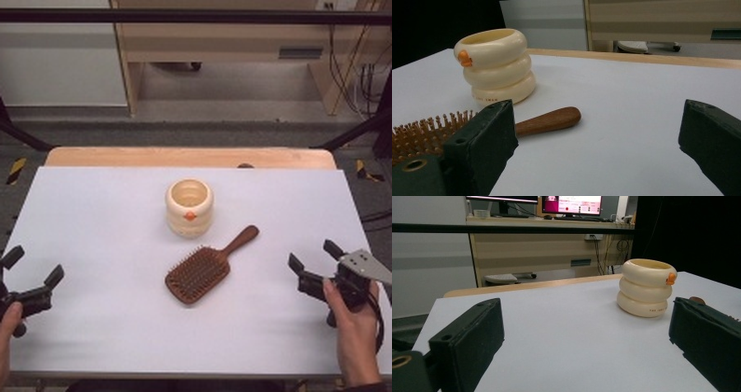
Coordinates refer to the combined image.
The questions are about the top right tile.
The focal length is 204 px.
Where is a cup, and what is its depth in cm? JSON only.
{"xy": [497, 66], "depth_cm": 27.9}
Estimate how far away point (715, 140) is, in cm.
7.7
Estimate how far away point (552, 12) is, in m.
1.544
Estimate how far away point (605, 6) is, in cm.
138.9
